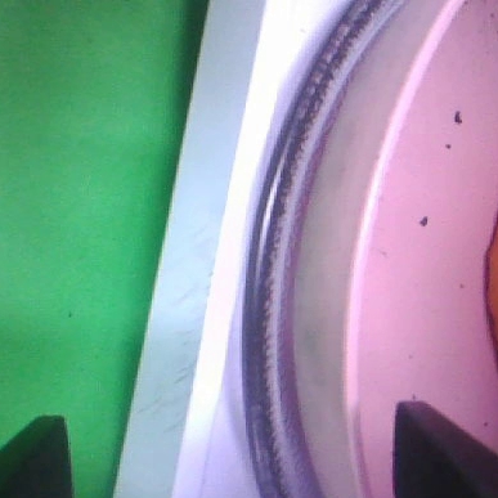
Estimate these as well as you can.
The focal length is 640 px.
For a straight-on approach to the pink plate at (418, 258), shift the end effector 5.6 cm to the right and 1.4 cm up.
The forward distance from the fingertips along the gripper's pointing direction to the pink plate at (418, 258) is 7.2 cm.
